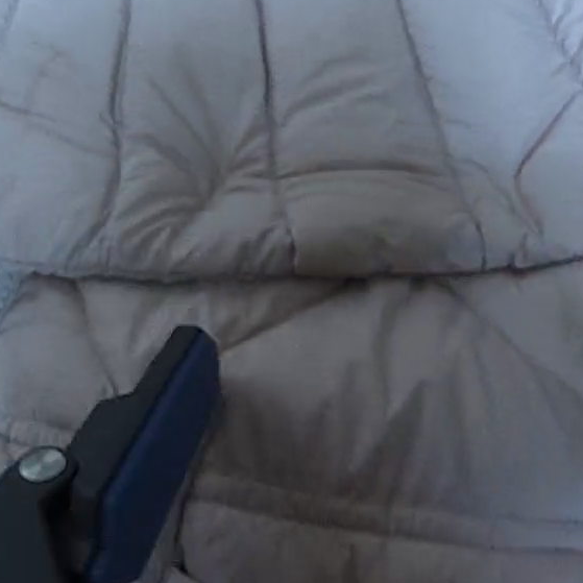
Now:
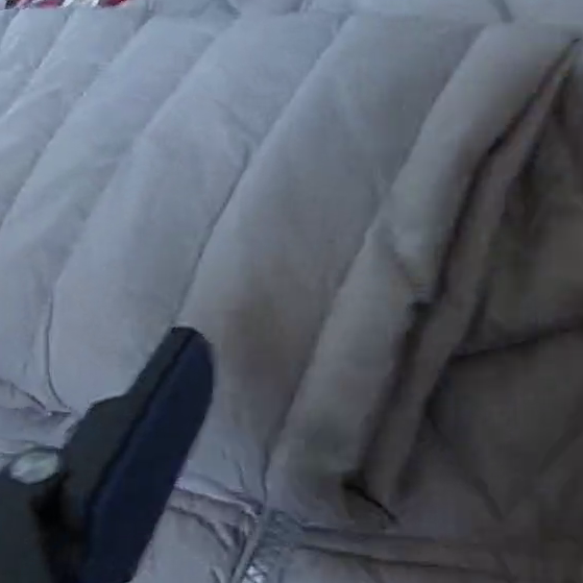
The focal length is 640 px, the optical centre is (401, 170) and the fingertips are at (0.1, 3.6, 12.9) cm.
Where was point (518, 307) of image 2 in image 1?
[182, 254]
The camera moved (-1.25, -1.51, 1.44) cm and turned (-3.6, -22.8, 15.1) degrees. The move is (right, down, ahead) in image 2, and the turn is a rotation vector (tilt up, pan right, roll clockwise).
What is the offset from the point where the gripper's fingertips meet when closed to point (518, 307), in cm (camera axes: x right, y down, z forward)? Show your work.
Same point in image 1: (182, 254)
Lens distortion: small
Without the rotation = (182, 254) rotated by (3.6, 22.8, -15.1) degrees = (465, 229)
Disparity in y = 229 − 307 = -78 px
Pixels from centre = 229 − 170 = 59 px
Depth = (focal length × move down − pixels from centre × move ahead) ÷ disparity = (640 × (-1.51) − 59 × 1.44) ÷ (-78) = (-966.4 − 84.96) ÷ (-78) = -1051.36 ÷ (-78) = 13.5 cm
Right of the camera = (x − centre x) × depth ÷ focal length = (518 − 401) × 13.5 ÷ 640 = 2.5 cm
Down from the camera = (y − centre y) × depth ÷ focal length = (307 − 170) × 13.5 ÷ 640 = 2.9 cm
From the fingertips = (right, down, depth) − fingertips = (2.5, 2.9, 13.5) − (0.1, 3.6, 12.9) = (2.4, -0.7, 0.6) cm
Would closing now pinch that exact spot? maybe
